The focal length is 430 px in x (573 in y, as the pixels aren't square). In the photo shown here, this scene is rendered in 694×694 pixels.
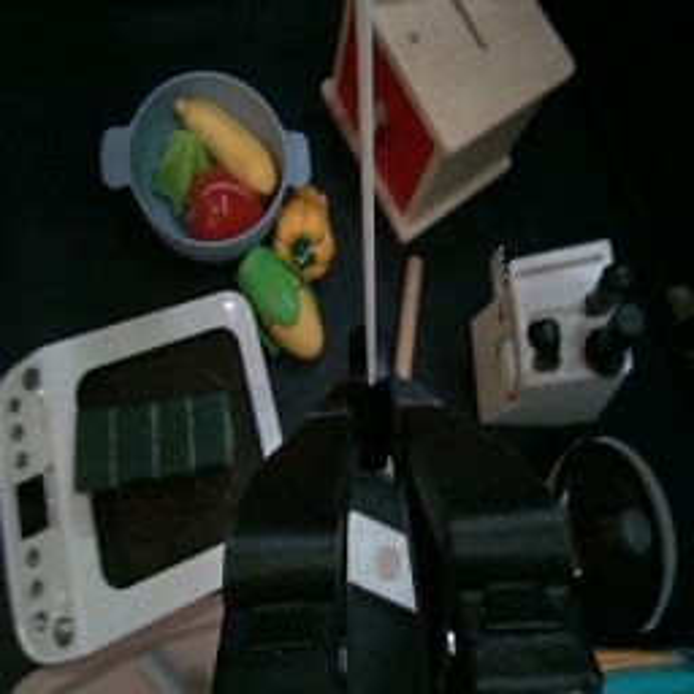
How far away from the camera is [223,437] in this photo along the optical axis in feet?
0.910

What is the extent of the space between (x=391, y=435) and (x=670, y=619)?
436 millimetres

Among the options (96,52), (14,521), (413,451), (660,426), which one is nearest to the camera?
(413,451)

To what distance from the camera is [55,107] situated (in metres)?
0.346

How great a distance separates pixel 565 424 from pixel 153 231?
0.398 meters

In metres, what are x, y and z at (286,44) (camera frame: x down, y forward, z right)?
(-0.238, 0.432, -0.063)

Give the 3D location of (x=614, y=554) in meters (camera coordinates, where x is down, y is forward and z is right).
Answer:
(0.115, 0.327, 0.206)

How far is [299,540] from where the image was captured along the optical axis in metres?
0.073

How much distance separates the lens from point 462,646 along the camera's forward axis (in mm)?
72

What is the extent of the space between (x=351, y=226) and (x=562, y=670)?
1.203 ft

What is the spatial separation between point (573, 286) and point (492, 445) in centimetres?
27.5

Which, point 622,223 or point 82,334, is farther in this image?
point 622,223

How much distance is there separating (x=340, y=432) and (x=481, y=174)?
0.402m

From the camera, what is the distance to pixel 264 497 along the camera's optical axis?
8.1 centimetres

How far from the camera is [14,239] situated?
0.315 m

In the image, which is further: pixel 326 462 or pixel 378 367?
pixel 378 367

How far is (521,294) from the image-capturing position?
0.328 meters

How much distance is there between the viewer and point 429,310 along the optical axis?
1.351 feet

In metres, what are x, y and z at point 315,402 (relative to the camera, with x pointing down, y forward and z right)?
(0.029, 0.358, -0.026)

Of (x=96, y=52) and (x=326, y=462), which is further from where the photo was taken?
(x=96, y=52)

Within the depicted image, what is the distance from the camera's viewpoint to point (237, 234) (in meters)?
0.333

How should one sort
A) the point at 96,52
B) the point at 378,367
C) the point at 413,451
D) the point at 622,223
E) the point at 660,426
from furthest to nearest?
1. the point at 622,223
2. the point at 660,426
3. the point at 96,52
4. the point at 378,367
5. the point at 413,451

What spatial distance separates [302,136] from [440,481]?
317mm
